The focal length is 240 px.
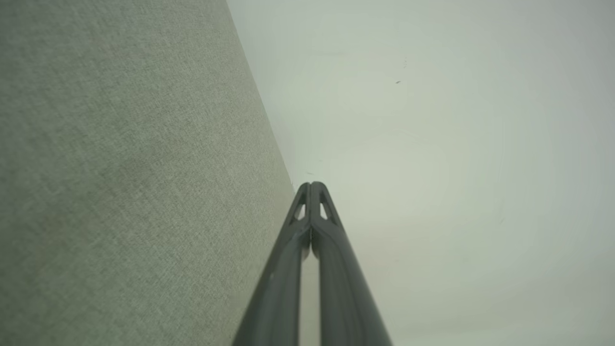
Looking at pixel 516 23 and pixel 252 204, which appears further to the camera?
pixel 516 23

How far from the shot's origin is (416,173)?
1.988 ft

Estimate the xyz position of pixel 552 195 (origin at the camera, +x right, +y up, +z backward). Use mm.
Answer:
(616, -29, -563)

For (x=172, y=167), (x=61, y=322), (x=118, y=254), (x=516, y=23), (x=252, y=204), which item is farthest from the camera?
(x=516, y=23)

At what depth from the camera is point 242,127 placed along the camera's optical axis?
1.064 ft

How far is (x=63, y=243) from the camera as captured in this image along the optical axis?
0.11 metres

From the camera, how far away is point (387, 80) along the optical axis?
500mm

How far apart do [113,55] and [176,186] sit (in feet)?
0.31

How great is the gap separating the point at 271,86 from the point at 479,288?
853 mm

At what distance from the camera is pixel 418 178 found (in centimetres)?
61.2

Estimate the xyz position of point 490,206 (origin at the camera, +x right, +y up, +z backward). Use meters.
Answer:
(0.478, -0.060, -0.601)

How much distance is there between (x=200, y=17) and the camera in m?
0.27

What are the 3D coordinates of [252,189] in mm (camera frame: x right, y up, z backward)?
(-77, -7, -319)

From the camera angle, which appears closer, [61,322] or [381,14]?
[61,322]

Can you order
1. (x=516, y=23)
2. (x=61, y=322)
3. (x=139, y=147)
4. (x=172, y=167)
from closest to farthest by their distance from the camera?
(x=61, y=322) → (x=139, y=147) → (x=172, y=167) → (x=516, y=23)

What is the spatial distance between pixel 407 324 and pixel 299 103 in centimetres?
80.7

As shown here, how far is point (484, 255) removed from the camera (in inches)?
26.31

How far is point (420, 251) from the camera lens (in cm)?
70.4

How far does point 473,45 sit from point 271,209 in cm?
51.4

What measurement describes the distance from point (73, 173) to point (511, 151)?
0.75 meters

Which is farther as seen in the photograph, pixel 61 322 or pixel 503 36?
pixel 503 36

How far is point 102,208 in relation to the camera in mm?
126

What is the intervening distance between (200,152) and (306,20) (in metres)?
0.39
